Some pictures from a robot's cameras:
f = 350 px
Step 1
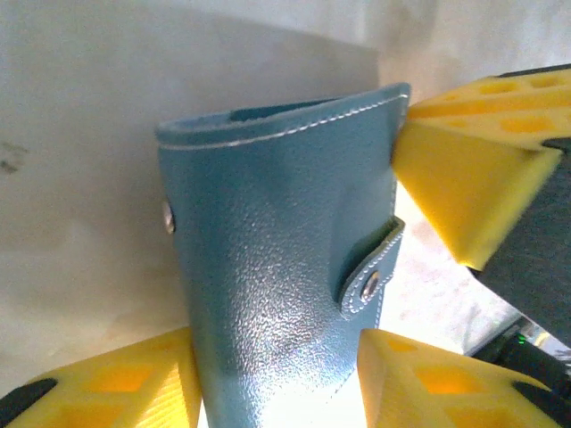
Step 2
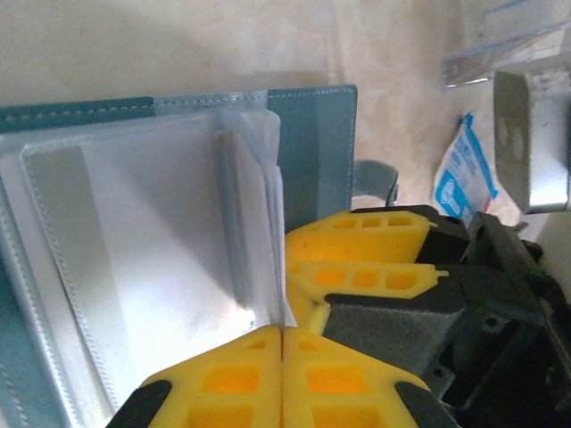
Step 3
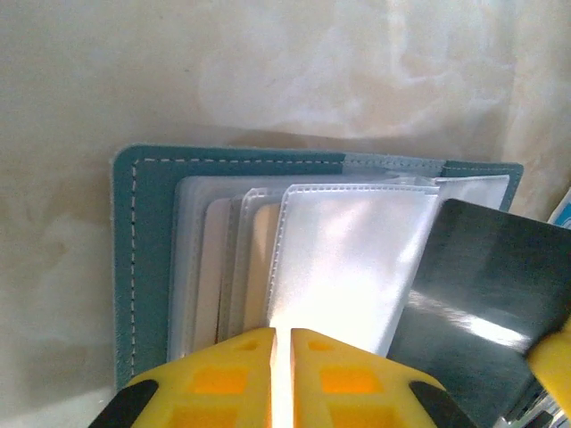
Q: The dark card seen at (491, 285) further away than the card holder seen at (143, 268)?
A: Yes
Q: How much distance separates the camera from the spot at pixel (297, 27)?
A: About 80 mm
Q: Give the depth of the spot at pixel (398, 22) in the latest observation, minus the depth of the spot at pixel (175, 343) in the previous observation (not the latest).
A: -35 mm
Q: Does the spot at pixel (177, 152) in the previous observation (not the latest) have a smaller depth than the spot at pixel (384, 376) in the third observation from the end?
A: No
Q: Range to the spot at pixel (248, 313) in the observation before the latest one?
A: About 153 mm
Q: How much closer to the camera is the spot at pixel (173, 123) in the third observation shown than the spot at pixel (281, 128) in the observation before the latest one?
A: 73 mm
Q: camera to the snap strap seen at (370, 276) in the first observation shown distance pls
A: About 101 mm
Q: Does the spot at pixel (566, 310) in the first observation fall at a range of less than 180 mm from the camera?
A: Yes
